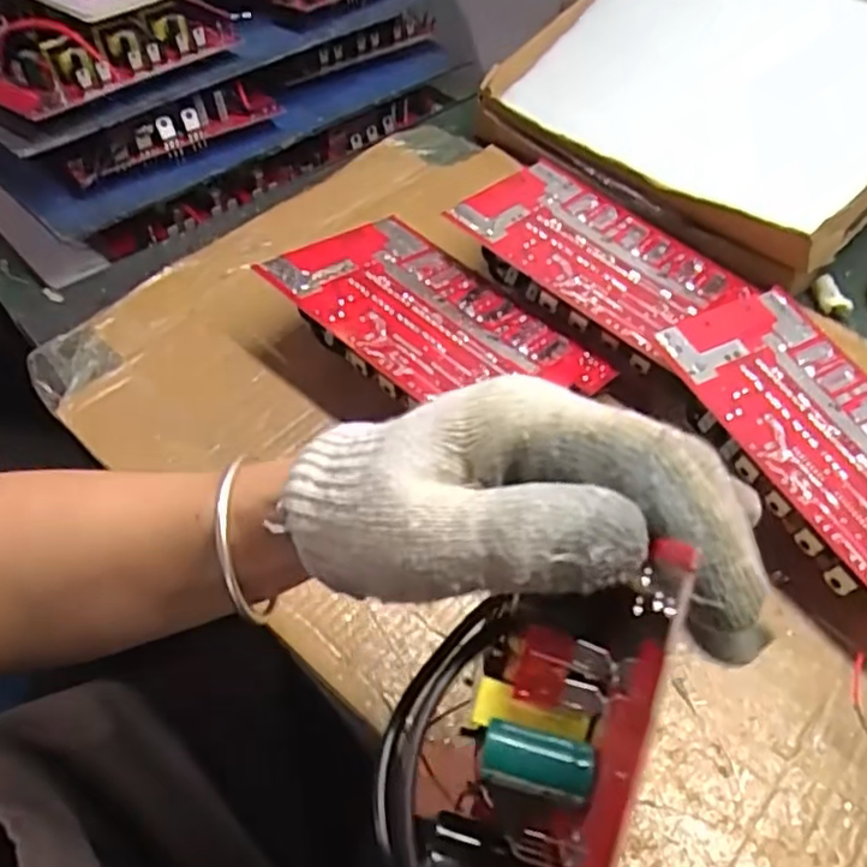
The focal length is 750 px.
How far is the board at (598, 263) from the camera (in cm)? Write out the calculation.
Edge pixels: (449, 211), (750, 293)
True size ≈ 21.1 cm
Size in the image = √((750 - 449)² + (293 - 211)²) = 312 px
Depth = focal length · true size / size in the image = 750 · 21.1 / 312 = 50.7 cm
